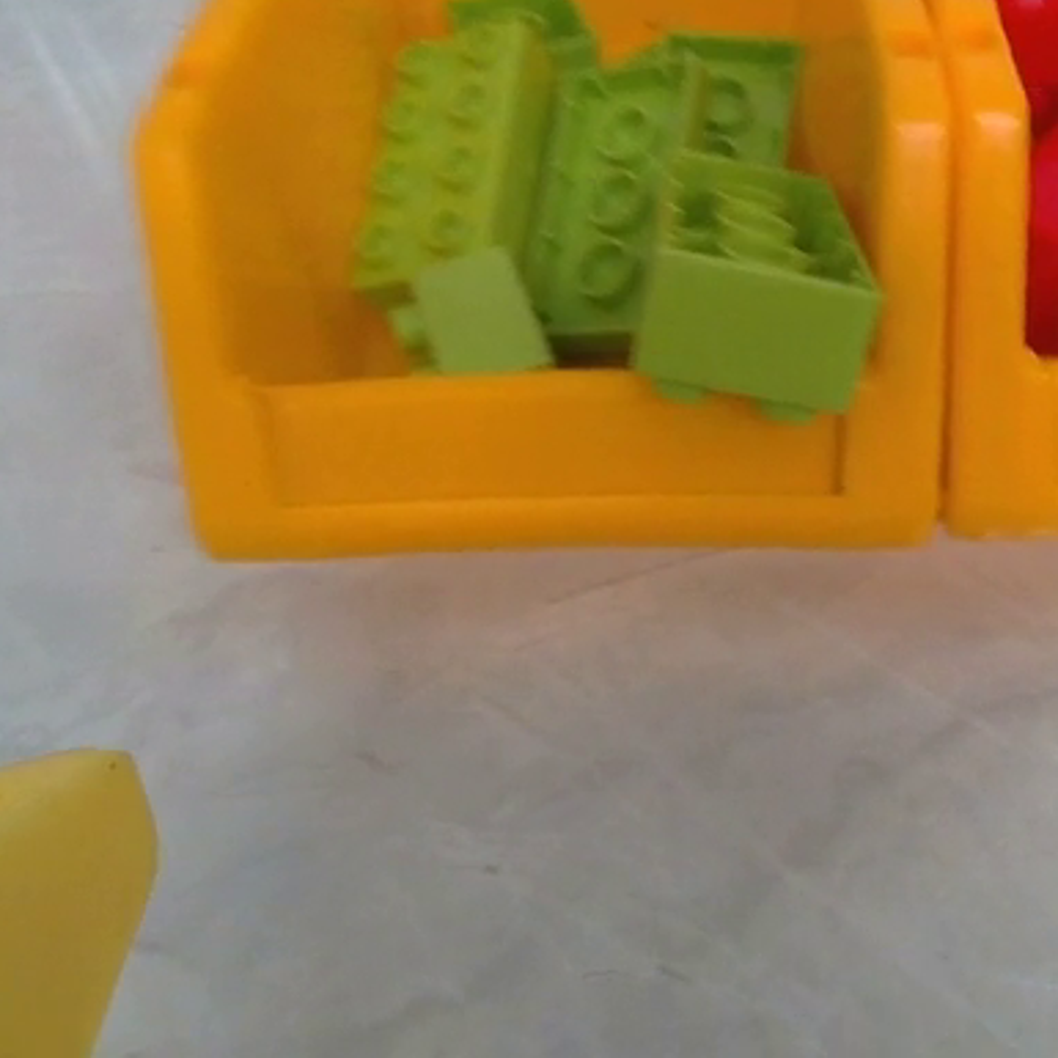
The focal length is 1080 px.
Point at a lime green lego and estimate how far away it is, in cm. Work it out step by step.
Pixel: (765, 295)
Edges: (654, 268), (878, 312)
Span in pixels = √((878 - 654)² + (312 - 268)²) = 228 px
Real span ≈ 3.1 cm
Distance = focal length · real span / span in pixels = 1080 · 3.1 / 228 = 14.7 cm
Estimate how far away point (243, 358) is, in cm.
17.0
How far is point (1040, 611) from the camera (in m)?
0.192
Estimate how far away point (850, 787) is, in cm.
17.4
